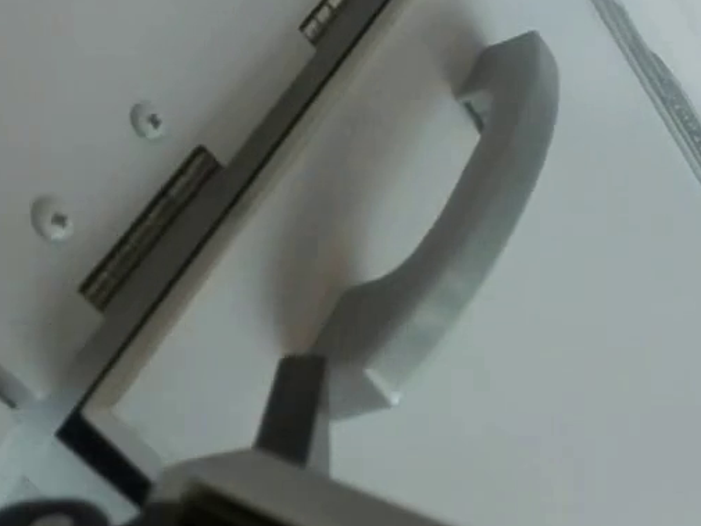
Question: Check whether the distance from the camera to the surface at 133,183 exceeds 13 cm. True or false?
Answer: true

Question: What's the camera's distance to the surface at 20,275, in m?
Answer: approximately 0.176 m

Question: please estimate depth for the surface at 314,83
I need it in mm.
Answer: approximately 244 mm

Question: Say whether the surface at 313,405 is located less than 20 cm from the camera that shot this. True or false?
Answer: true

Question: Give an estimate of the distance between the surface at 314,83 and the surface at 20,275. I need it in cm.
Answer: approximately 9.4 cm

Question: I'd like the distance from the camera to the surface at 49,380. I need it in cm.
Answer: approximately 17.4 cm

